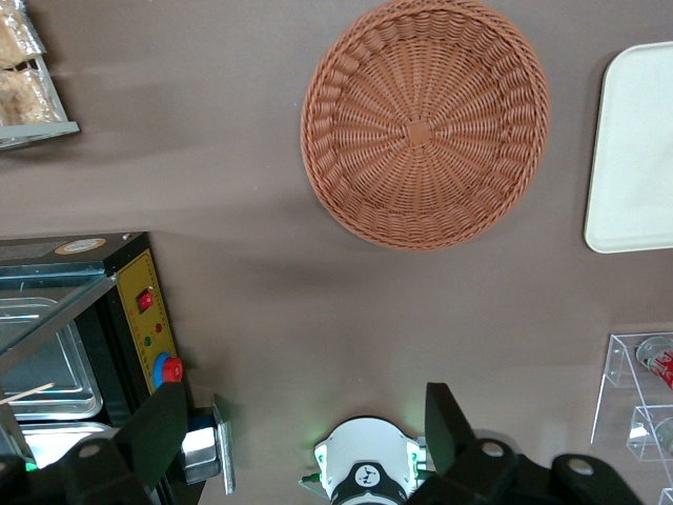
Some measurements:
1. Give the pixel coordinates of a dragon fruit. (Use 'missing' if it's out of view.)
missing
2. From where this photo was taken, how far away is the spot at pixel (23, 185), in centimetres? Reply in plain English.
Estimated at 58.2 cm.
3. Which of the tray at (636, 158) and the spot at pixel (260, 451) is at the greater distance from the camera? Reply in plain English. (Use 'missing' if it's out of view.)
The spot at pixel (260, 451) lies farther out.
4. The spot at pixel (372, 234) is how far from the camera, in centimetres? Reply in plain English.
I'd estimate 53.6 cm.
